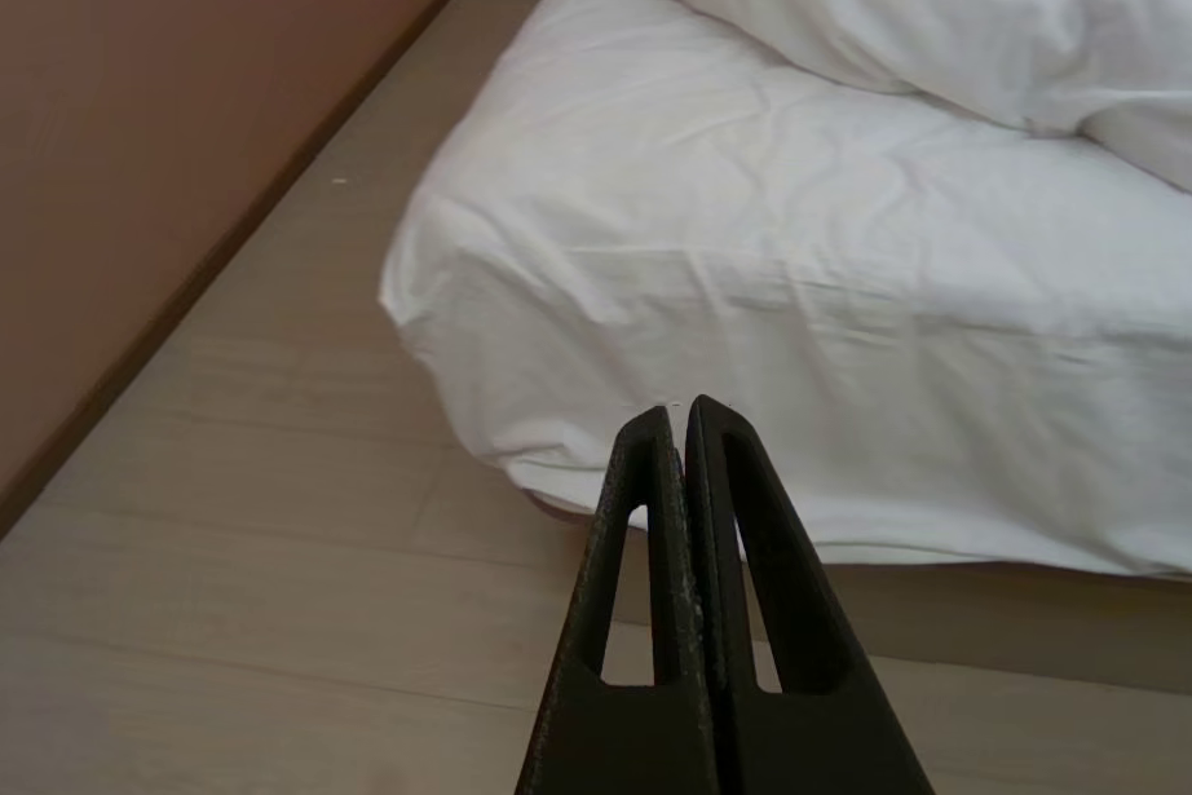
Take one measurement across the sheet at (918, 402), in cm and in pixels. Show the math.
True size ~ 36.4 cm
Edge pixels: (863, 561), (1013, 130)
Size in pixels = sqrt((1013 - 863)**2 + (561 - 130)**2) = 456 px
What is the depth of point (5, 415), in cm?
115.6
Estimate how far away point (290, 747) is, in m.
0.95
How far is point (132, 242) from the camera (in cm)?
136.0
